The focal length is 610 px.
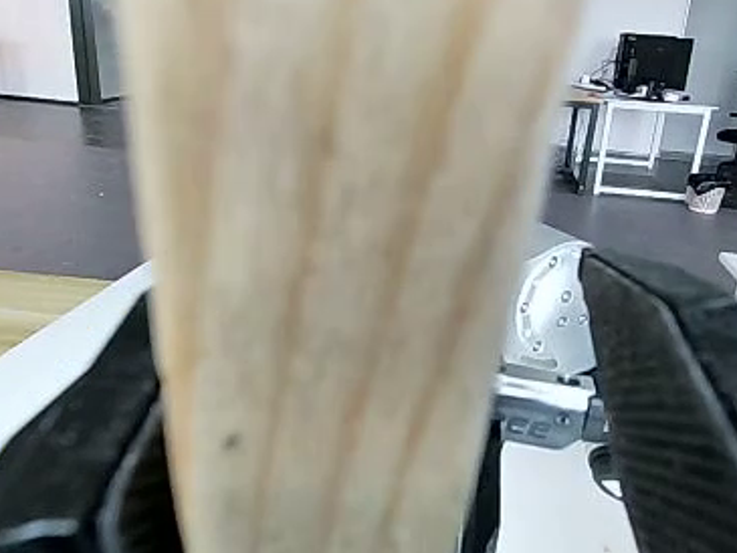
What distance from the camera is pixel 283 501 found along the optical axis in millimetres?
64

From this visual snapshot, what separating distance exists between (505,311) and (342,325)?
1.6 centimetres

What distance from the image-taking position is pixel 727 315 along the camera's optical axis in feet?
0.207

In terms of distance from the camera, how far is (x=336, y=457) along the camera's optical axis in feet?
0.204

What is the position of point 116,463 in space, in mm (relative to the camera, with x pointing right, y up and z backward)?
(-22, -16, -58)

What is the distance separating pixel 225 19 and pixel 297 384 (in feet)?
0.105

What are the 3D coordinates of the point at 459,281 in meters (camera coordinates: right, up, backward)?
(0.008, 0.000, -0.056)

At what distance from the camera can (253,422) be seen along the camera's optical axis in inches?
2.37

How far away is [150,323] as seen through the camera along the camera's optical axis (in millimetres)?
69

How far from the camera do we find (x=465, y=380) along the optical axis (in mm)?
59

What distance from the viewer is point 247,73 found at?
0.154 ft

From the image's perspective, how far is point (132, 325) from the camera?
0.069 m

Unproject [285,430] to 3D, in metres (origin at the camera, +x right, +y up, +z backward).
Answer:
(-0.008, -0.015, -0.061)

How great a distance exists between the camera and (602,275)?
3.23 inches
